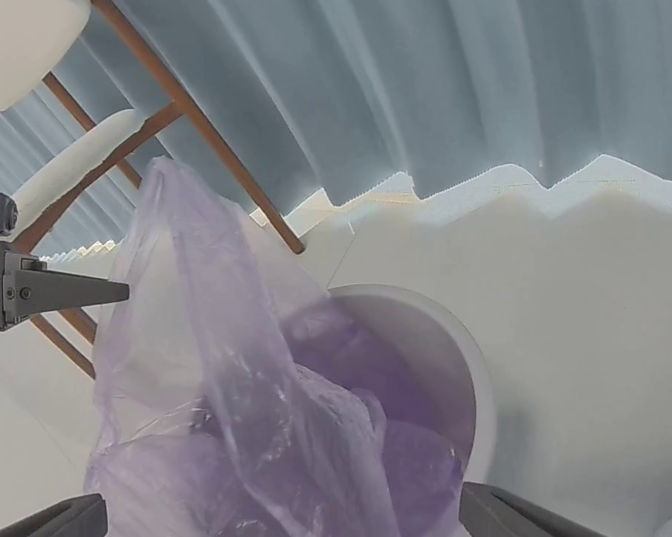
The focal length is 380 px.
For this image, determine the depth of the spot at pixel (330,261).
74.9 centimeters
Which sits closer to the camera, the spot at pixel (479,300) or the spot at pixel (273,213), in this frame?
the spot at pixel (479,300)
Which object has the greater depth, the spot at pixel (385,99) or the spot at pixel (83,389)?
the spot at pixel (83,389)
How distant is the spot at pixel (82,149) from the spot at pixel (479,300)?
59.0 centimeters
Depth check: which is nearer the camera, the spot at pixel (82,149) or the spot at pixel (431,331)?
the spot at pixel (431,331)
